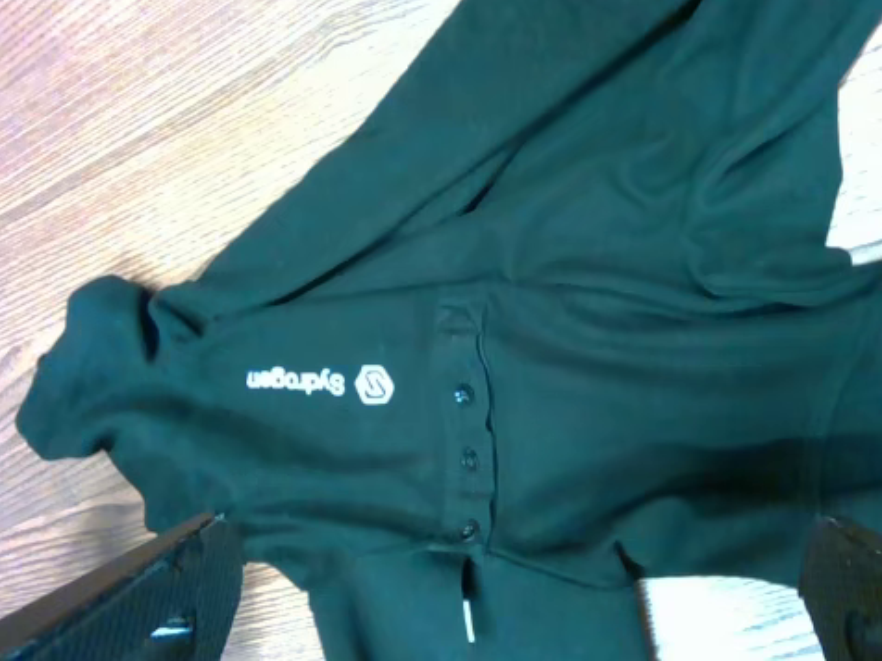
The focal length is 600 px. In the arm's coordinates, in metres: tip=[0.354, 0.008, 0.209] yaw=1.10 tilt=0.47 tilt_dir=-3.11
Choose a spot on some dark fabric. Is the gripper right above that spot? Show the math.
Dark fabric: at (680, 386)
Going straight down, the gripper lands at: (624, 388)
Gap right in the image ≈ 0.027 m
Gap up in the image ≈ 0.002 m
Image right, in the arm's axes = (cos(yaw), sin(yaw)) = (cos(1.10), sin(1.10)) = (0.454, 0.891)
Image up, in the arm's axes = (-sin(yaw), cos(yaw)) = (-0.891, 0.454)
Move = gap right * image right + gap up * image up = 0.027 * (0.454, 0.891) + 0.002 * (-0.891, 0.454) = (0.010, 0.025) m
Target = tip + move = (0.354, 0.008) + (0.010, 0.025) = (0.364, 0.033) m
Length of the move = sqrt(0.010^2 + 0.025^2) = 0.027 m
Lined up (within 0.02 m)? 0.027 >= 0.02, so no
